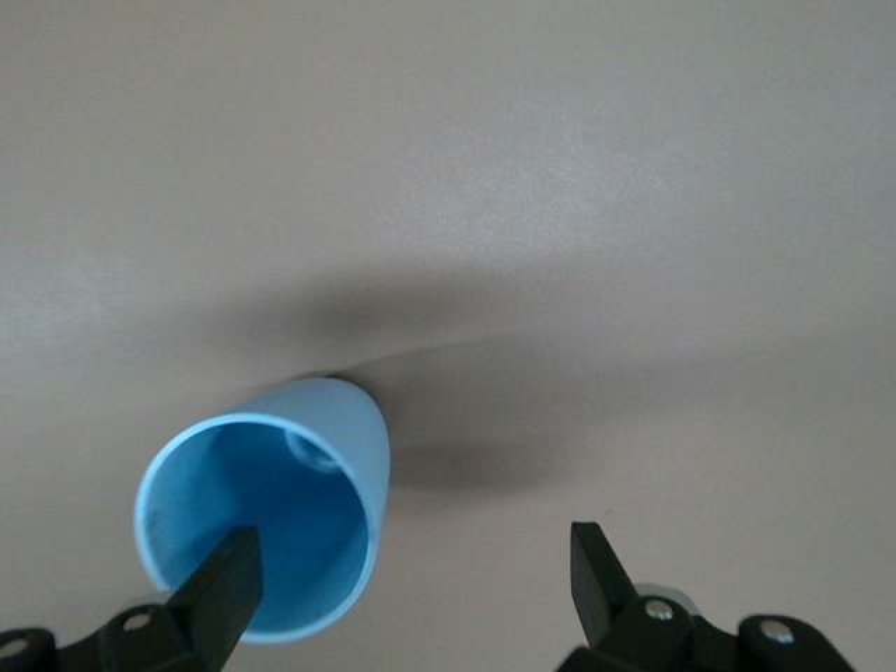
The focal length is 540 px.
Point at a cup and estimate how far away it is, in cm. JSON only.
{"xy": [290, 465], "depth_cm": 26.5}
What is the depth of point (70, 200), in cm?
26.2
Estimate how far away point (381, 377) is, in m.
0.273
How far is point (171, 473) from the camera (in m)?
0.181
